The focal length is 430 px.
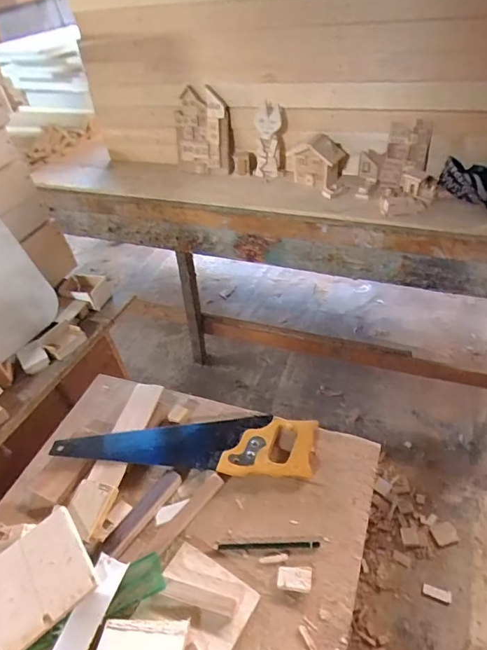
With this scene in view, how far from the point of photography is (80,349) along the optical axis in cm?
85.9

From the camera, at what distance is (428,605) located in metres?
1.160

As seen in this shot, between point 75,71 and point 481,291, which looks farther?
point 75,71

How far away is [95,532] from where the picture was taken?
0.578 metres

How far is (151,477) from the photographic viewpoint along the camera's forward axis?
0.663m

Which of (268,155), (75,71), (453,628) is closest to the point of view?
(453,628)

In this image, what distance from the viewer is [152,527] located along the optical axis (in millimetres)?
609

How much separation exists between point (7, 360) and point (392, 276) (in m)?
1.019

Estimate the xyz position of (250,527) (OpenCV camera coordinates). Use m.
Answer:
(0.010, 0.276, 0.593)

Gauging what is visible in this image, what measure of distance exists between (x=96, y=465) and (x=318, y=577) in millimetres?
354

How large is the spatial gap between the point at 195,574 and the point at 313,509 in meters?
0.176

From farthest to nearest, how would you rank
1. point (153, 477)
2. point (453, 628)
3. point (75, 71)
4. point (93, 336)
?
1. point (75, 71)
2. point (453, 628)
3. point (93, 336)
4. point (153, 477)

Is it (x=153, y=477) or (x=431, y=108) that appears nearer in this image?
(x=153, y=477)

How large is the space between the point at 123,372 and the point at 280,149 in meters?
0.843

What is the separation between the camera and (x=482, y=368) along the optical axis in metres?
1.739

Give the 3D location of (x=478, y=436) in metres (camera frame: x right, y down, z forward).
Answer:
(0.807, 0.380, 1.488)

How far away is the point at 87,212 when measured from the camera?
59.16 inches

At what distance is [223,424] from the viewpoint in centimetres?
70.1

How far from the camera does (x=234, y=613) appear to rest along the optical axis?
1.679 ft

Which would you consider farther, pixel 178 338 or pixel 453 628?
pixel 178 338

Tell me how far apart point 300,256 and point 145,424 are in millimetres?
809

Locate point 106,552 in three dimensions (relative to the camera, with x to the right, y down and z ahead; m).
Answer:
(-0.179, 0.298, 0.567)

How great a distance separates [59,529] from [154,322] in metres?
1.425
